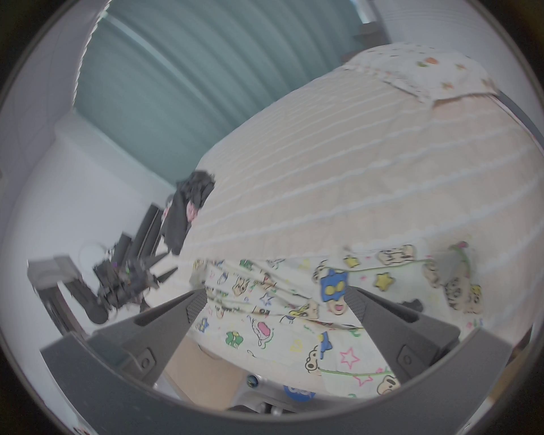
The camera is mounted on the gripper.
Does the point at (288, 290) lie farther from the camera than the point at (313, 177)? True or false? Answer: False.
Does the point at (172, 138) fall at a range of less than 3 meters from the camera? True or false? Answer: True.
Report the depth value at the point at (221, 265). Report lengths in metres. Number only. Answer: 0.351
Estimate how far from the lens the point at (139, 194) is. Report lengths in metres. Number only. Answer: 1.875
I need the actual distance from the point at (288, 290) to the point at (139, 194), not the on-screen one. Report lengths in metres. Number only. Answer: 2.778
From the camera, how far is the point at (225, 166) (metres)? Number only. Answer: 0.763
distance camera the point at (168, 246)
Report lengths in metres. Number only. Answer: 0.591
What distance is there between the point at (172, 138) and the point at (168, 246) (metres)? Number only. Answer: 1.717
